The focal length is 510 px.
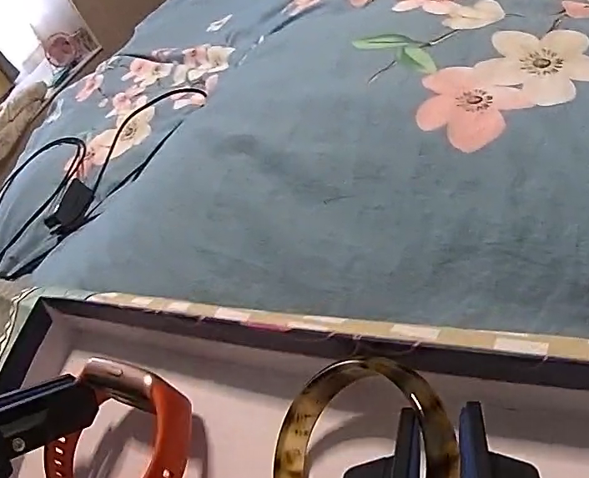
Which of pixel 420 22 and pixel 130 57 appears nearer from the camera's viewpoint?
pixel 420 22

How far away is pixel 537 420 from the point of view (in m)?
0.122

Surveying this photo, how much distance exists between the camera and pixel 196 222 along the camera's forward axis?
401 millimetres

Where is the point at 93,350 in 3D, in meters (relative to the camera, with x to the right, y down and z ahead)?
(-0.103, 0.051, 0.240)

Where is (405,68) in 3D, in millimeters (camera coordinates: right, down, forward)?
(77, -129, 364)

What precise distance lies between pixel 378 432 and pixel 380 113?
0.253 metres

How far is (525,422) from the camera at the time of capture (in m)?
0.123

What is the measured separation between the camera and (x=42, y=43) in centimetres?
228.0

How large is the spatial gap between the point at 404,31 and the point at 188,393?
336 millimetres

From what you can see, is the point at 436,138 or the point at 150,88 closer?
the point at 436,138

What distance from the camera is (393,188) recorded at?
0.320 meters

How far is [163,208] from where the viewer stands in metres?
0.423

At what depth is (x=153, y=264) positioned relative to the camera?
41.1 centimetres

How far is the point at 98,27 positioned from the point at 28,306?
227.1cm

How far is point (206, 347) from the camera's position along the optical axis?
18.4 cm

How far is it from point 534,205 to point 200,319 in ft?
0.643

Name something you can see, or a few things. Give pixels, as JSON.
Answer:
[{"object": "tortoiseshell bangle", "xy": [299, 435]}]

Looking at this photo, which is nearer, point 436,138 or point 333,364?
point 333,364
